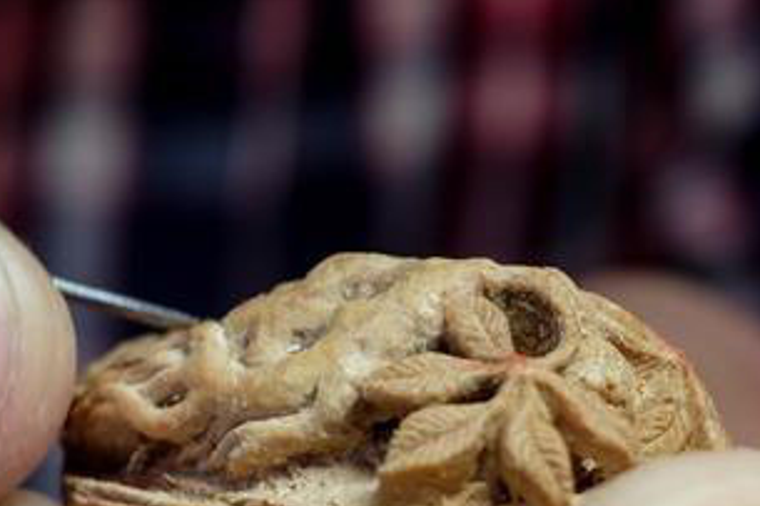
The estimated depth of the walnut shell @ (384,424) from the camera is 13 centimetres.
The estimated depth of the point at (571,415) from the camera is 13 centimetres.
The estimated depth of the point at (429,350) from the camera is 14 centimetres.
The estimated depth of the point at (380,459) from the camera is 13 centimetres.
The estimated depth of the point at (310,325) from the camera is 14 centimetres.
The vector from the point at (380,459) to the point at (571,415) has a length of 1 centimetre.
